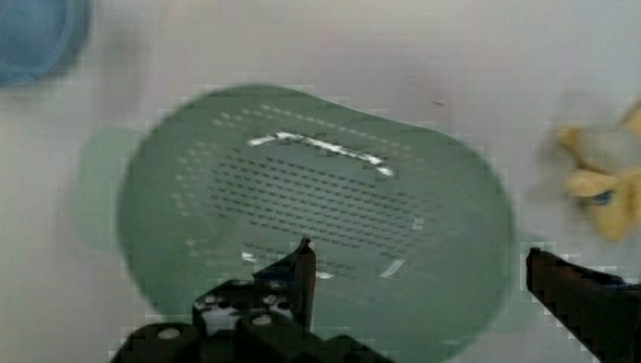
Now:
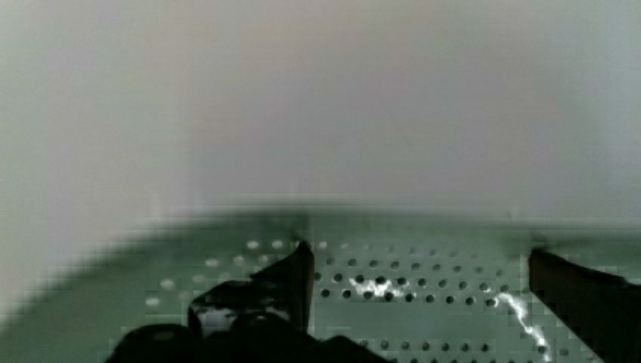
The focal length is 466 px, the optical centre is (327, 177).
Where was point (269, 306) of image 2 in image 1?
on the gripper
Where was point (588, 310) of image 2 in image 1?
on the gripper
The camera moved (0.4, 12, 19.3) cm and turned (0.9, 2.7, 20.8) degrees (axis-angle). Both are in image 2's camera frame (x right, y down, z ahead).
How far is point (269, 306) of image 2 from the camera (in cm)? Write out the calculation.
Match in image 1: it moves with the camera, so can't triangulate
Estimated depth ≈ 11.3 cm
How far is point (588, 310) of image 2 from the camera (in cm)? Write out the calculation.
Match in image 1: it moves with the camera, so can't triangulate
Estimated depth ≈ 14.2 cm
